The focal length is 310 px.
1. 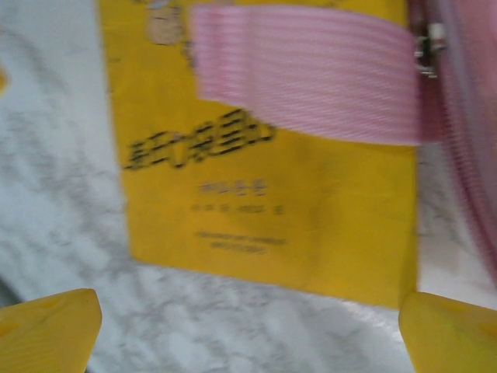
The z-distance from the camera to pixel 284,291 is 5.5 in.
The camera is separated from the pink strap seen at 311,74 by 3.1 in.
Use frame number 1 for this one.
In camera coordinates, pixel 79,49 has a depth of 7.2 in.
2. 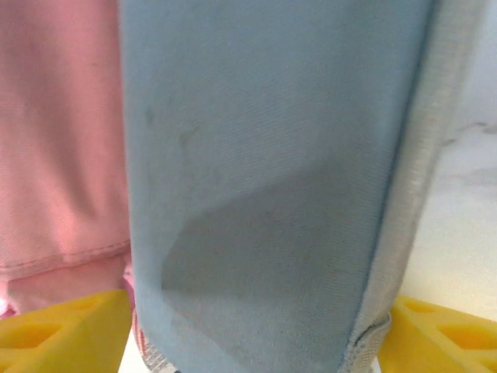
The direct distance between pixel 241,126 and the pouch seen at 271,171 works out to 0.5 in.
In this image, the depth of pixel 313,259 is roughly 2.6 in.
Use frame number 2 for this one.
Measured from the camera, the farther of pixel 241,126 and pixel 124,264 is pixel 124,264.
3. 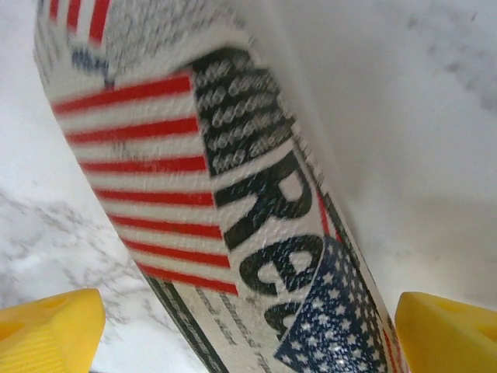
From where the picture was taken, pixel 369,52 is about 3.2 in away.
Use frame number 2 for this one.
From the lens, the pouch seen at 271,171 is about 2.5 in away.
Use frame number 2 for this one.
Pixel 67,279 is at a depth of 4.5 in.
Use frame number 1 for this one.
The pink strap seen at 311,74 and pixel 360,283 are 2.9 in apart.
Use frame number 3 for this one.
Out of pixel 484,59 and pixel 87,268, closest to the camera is pixel 484,59.
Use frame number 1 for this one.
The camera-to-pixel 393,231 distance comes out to 4.0 in.
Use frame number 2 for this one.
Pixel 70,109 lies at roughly 3.7 in from the camera.
